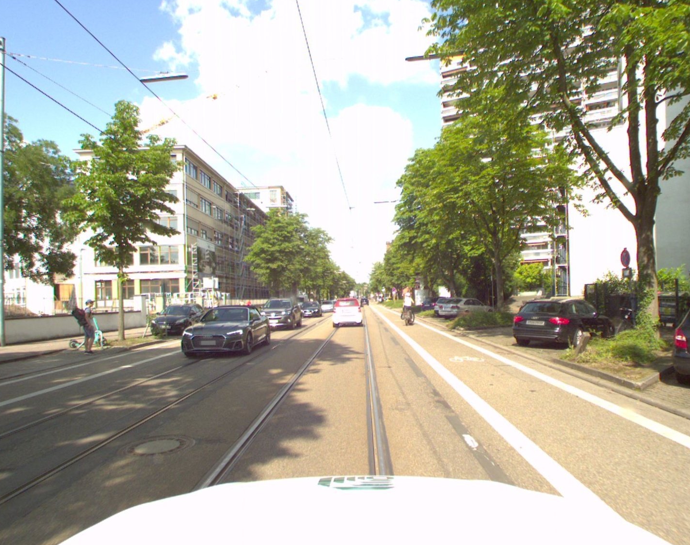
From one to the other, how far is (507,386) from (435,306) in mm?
26257

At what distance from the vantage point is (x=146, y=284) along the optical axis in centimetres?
6211

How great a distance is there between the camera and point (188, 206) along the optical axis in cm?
6148

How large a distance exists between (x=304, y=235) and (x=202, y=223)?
1528 cm

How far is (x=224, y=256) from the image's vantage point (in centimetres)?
7672

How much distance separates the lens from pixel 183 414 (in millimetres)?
6244

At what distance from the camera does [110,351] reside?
1578cm

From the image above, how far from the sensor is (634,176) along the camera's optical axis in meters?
12.3

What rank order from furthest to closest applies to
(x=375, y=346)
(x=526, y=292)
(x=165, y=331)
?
(x=526, y=292), (x=165, y=331), (x=375, y=346)

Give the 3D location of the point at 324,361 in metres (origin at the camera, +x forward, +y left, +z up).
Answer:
(11.25, 0.50, -2.15)

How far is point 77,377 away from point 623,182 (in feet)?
45.8

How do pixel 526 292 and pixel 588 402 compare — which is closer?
pixel 588 402

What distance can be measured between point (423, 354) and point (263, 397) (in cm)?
598

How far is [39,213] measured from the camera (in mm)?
29581

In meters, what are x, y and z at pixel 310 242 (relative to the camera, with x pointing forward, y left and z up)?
(60.03, 4.34, 3.66)

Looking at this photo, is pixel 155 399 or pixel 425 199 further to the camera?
pixel 425 199

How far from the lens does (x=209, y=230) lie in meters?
69.7

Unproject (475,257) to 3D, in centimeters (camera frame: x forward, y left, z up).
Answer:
(3889, -1085, 123)

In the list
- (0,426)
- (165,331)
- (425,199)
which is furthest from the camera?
(425,199)

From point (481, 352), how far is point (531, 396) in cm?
546

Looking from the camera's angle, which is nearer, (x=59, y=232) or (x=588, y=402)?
(x=588, y=402)

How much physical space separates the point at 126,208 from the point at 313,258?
4393 cm

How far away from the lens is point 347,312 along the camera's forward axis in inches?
940
